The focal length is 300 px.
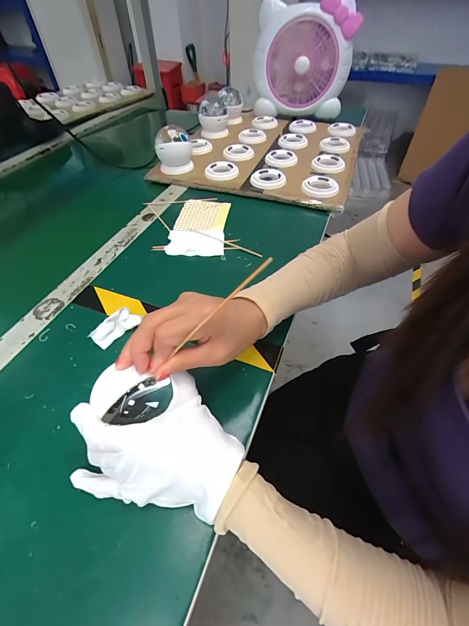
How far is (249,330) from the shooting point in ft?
0.899

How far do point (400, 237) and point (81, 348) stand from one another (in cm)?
38.5

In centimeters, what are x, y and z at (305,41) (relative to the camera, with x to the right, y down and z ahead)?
(22.3, -85.4, 93.7)

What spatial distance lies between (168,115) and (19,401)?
136.4cm

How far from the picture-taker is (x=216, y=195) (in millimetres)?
616

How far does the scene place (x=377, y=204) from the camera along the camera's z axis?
239.9 cm

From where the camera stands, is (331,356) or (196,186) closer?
(196,186)

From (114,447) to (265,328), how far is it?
163 millimetres

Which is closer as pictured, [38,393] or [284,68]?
[38,393]

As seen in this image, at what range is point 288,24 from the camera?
2.804 feet

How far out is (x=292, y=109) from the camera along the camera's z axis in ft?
2.963

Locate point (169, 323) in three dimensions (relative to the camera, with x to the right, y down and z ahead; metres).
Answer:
(-0.051, 0.008, 0.235)

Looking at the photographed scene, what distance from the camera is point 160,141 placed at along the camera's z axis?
0.627 metres

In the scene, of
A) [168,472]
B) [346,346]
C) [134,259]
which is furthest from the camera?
[346,346]

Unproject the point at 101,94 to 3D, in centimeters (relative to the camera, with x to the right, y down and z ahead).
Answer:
(-54.1, -88.8, 120.6)

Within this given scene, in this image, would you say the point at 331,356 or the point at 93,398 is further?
the point at 331,356

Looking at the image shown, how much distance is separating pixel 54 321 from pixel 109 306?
72mm

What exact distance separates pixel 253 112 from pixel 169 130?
0.407 metres

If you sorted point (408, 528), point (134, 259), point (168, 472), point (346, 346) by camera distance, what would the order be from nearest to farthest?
point (168, 472) → point (408, 528) → point (134, 259) → point (346, 346)

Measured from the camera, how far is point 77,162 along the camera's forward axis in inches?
36.53

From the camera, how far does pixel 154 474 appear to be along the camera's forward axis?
0.764 ft

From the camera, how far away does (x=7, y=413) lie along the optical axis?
31.5cm

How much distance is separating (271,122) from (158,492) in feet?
3.187
